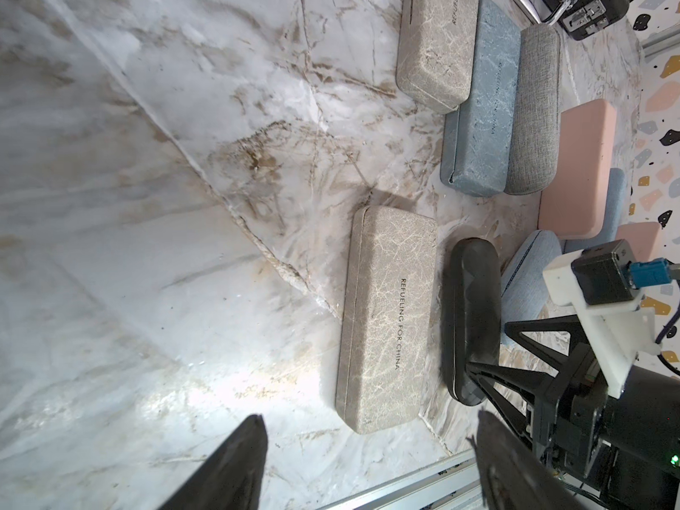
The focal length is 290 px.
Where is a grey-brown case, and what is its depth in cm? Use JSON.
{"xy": [391, 259], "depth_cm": 21.3}
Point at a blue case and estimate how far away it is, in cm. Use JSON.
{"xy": [479, 124], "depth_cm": 26.3}
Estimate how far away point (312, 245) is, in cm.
21.3
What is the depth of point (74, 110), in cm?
14.0
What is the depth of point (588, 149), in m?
0.360
